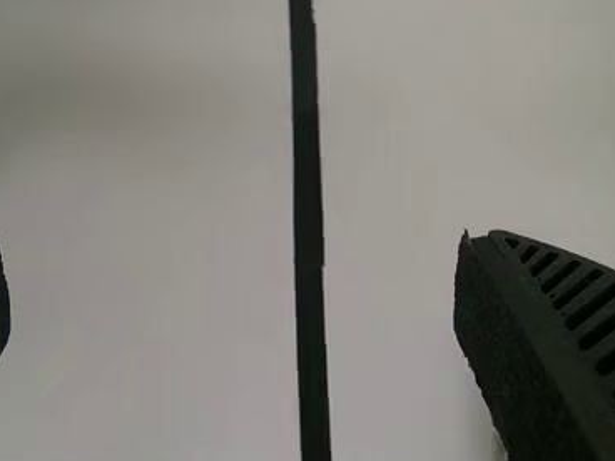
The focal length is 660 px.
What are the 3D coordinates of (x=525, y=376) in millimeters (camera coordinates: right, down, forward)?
(28, 19, 87)

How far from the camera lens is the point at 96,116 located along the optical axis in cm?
42.4

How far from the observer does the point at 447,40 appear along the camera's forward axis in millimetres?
482

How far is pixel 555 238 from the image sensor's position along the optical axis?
44.8 centimetres

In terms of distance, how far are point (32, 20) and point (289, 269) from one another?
24.6 cm

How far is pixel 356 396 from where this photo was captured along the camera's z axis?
1.302 ft

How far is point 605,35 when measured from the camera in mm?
506

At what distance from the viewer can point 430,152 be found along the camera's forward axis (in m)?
0.453

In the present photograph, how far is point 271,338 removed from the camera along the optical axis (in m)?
0.399

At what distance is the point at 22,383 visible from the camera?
370 millimetres

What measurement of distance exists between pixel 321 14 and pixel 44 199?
234 millimetres

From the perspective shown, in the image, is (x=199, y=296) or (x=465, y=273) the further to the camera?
(x=199, y=296)

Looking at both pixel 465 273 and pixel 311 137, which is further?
pixel 311 137

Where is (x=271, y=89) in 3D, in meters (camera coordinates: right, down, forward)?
(-0.025, -0.097, 0.449)

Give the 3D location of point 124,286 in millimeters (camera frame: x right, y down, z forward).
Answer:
(-111, 34, 395)

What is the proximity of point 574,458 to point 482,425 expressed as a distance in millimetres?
351

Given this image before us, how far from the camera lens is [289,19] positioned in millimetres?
468

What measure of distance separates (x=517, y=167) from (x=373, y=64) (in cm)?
12.4

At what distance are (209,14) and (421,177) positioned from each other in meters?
0.189

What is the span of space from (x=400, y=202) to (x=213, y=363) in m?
0.160

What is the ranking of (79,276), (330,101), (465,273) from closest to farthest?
(465,273) < (79,276) < (330,101)

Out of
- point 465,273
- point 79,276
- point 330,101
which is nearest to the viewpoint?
point 465,273
